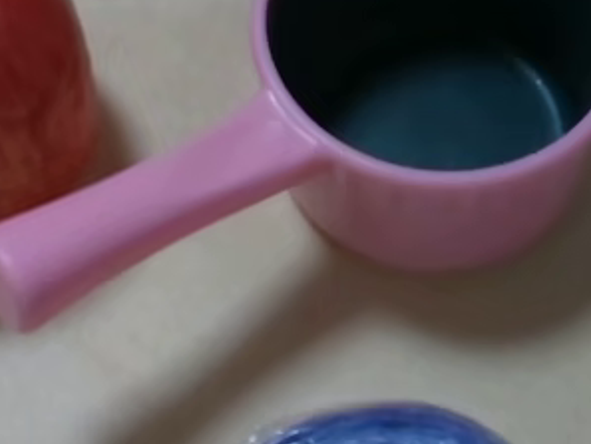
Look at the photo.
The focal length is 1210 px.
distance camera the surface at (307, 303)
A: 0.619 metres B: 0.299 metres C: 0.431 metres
B

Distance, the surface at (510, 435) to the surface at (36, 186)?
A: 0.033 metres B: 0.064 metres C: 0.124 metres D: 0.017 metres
C

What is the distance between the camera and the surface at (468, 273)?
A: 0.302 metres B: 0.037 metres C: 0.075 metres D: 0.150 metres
A

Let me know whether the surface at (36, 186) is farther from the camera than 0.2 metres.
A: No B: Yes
B

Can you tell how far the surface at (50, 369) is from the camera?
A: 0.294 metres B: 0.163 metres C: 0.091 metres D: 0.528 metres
A

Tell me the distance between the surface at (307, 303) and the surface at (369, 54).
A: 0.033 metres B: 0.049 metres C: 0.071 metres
C

